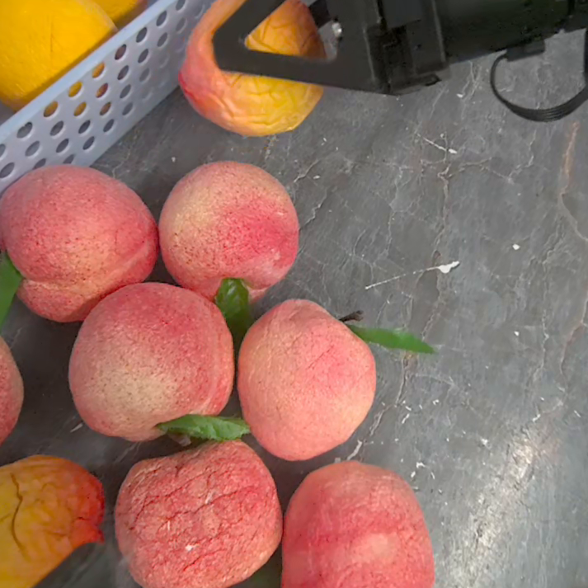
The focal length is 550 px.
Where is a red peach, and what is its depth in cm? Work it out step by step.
Pixel: (355, 536)
Endpoints: (282, 555), (433, 558)
Size in the image = sqrt((433 - 282)^2 + (558 - 555)^2) = 151 px
Actual size: about 6.5 cm
Distance = focal length * actual size / size in the image = 550 * 6.5 / 151 = 23.7 cm
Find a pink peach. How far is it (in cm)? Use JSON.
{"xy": [75, 227], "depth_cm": 24.2}
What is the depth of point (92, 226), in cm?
24.6
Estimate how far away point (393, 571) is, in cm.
22.6
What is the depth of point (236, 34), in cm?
24.9
